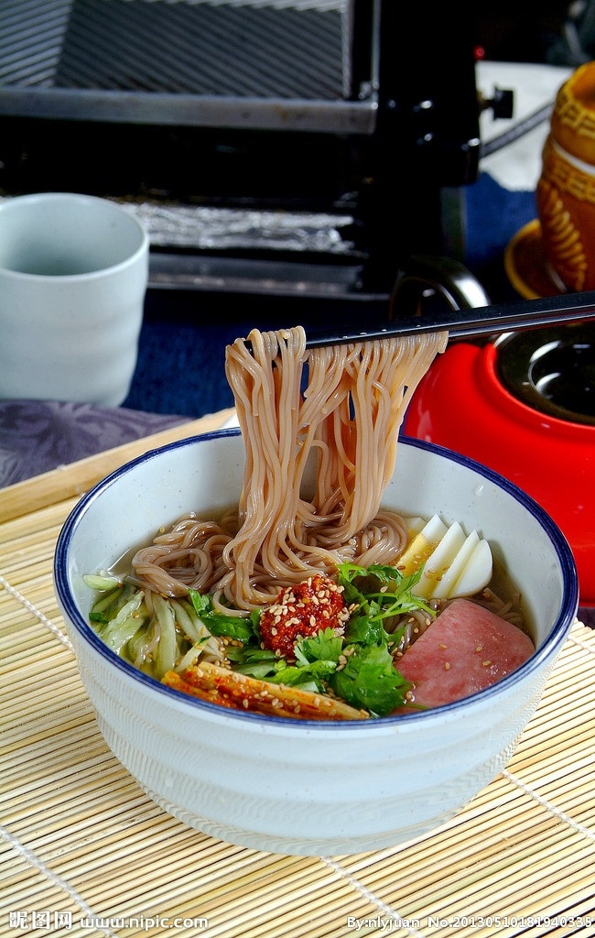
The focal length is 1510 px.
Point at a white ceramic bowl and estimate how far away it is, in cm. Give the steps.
Location: (286, 753)
Edges: (77, 652), (542, 690)
Size in the image = sqrt((542 - 77)^2 + (690 - 652)^2) = 467 px
Actual size: about 16.6 cm
Depth = focal length * actual size / size in the image = 1510 * 16.6 / 467 = 53.7 cm
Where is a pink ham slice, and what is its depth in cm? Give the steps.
Location: (462, 654)
Edges: (405, 679), (519, 628)
Size in the image = sqrt((519 - 405)^2 + (679 - 628)^2) = 125 px
Actual size: about 5.0 cm
Depth = focal length * actual size / size in the image = 1510 * 5.0 / 125 = 60.4 cm
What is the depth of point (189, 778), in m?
0.53
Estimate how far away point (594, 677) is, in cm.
64.7
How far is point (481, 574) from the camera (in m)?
0.64
